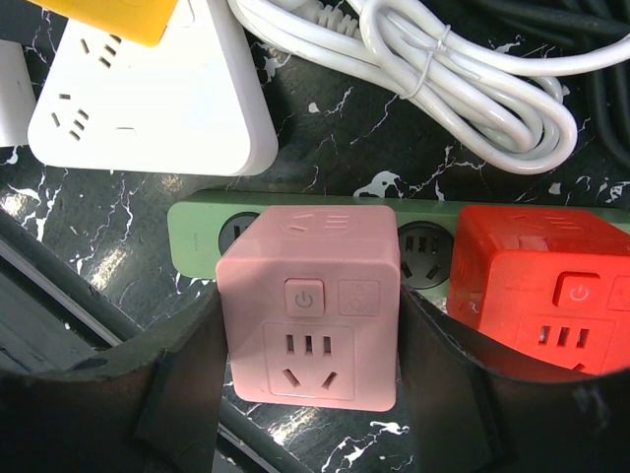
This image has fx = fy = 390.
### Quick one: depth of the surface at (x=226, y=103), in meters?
I'd estimate 0.168 m.

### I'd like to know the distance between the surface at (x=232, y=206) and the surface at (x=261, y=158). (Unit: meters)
Roughly 0.037 m.

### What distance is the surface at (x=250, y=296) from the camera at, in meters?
Somewhere near 0.123 m.

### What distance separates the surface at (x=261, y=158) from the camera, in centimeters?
18.0 cm or so.

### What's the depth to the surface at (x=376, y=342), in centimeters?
The depth is 12.4 cm.

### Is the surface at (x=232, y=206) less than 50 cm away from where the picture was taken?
yes

